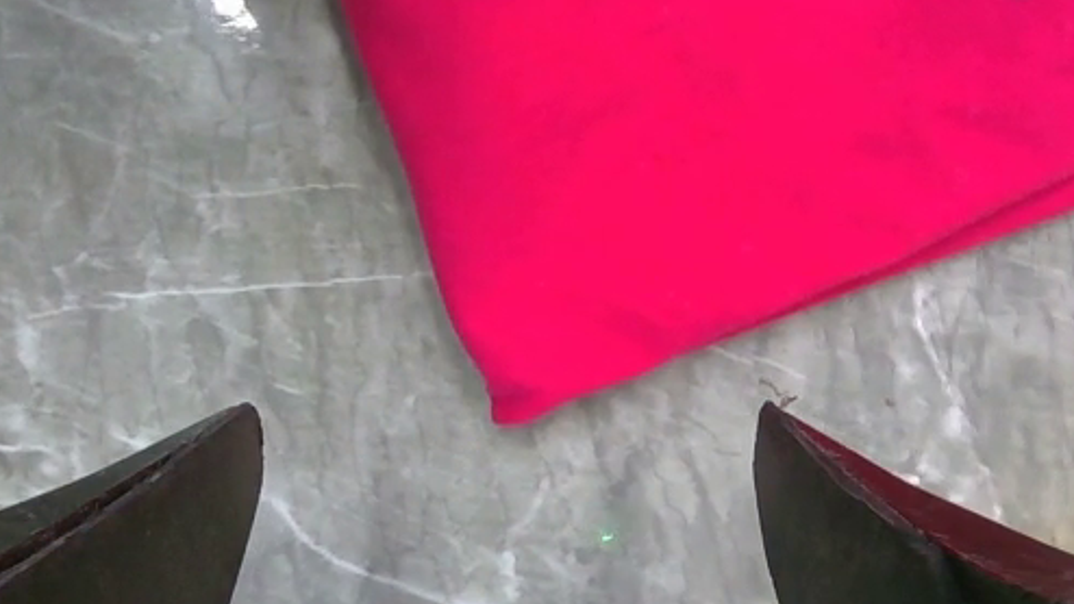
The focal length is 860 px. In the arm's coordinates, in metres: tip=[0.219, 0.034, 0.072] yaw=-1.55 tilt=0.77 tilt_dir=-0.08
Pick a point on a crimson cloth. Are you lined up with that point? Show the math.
Crimson cloth: at (716, 68)
Going straight down, the gripper lands at: (490, 371)
Error right in the picture ≈ 0.055 m
Error up in the picture ≈ 0.073 m
Picture right, in the arm's axes = (cos(yaw), sin(yaw)) = (cos(-1.55), sin(-1.55)) = (0.021, -1.000)
Picture up, in the arm's axes = (-sin(yaw), cos(yaw)) = (1.000, 0.021)
Move = error right × picture right + error up × picture up = 0.055 × (0.021, -1.000) + 0.073 × (1.000, 0.021) = (0.074, -0.053) m
Goal = tip + move = (0.219, 0.034) + (0.074, -0.053) = (0.293, -0.019) m
Length of the move = √(0.074² + (-0.053)²) = 0.091 m
Lined up (within 0.02 m)? 0.091 ≥ 0.02, so no
